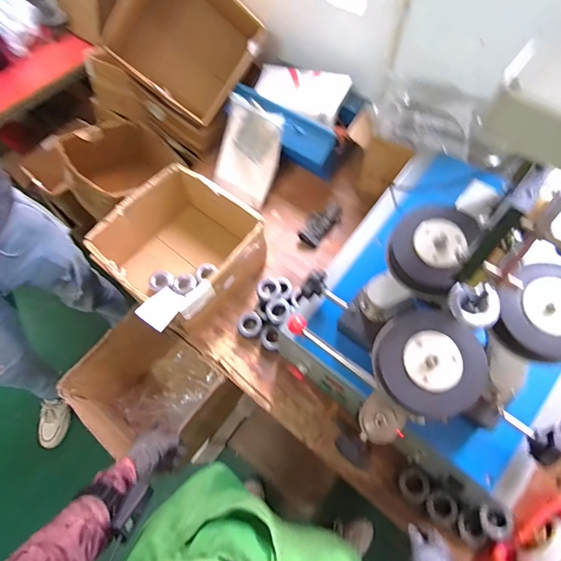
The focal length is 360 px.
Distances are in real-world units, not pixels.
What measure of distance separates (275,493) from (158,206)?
103.4 cm

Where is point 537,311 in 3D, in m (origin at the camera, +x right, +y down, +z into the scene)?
(0.338, 0.041, 0.477)

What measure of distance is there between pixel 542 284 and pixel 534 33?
0.591m

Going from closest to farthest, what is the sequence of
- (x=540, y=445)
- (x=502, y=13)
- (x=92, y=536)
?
1. (x=92, y=536)
2. (x=540, y=445)
3. (x=502, y=13)

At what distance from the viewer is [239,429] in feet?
4.550

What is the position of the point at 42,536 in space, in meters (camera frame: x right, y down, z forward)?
(-0.281, 0.302, 0.428)

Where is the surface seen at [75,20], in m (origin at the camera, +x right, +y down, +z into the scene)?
(-0.821, -1.041, 1.452)

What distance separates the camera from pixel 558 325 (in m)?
0.467

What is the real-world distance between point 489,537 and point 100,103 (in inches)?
70.39

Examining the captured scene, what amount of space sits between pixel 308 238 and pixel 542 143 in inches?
32.50

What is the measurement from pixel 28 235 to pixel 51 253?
0.077 meters

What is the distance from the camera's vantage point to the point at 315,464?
1278 mm

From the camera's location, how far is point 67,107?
157.2 cm

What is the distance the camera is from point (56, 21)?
55.12 inches

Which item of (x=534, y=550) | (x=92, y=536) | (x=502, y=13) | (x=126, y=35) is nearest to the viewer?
(x=92, y=536)

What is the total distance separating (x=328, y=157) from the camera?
3.486 ft

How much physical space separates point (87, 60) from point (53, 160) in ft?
1.364

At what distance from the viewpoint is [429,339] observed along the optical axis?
1.571 feet

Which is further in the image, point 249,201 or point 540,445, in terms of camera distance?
point 249,201

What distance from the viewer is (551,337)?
46.7cm

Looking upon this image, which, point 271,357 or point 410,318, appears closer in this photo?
point 410,318

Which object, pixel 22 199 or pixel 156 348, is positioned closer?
pixel 22 199

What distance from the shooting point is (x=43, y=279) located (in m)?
0.893
